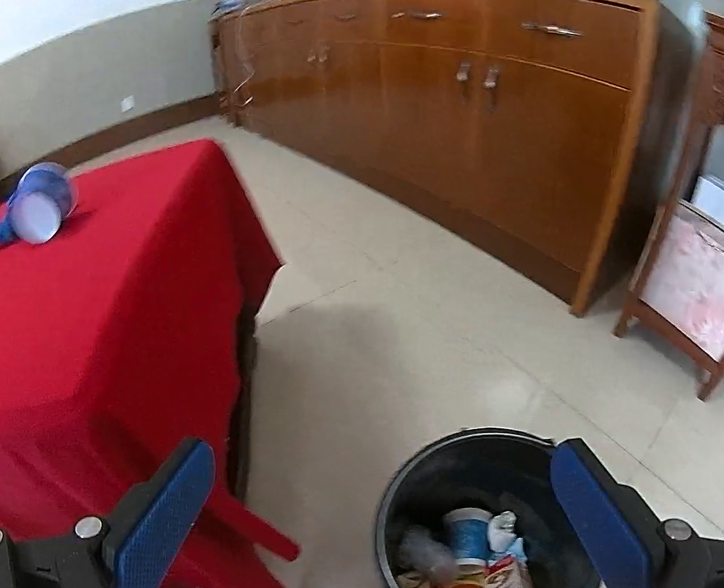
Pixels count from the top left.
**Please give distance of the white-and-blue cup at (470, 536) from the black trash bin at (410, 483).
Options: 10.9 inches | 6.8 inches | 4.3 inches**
6.8 inches

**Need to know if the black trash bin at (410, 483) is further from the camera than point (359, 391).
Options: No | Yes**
No

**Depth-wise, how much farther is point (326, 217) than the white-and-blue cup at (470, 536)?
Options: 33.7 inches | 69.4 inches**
33.7 inches

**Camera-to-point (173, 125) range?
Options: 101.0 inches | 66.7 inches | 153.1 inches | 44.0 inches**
101.0 inches

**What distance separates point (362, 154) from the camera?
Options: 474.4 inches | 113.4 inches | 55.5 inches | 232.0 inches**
55.5 inches

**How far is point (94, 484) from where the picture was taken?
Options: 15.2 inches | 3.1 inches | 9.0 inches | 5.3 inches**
9.0 inches

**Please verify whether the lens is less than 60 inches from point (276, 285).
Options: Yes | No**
Yes

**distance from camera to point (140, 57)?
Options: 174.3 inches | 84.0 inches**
84.0 inches

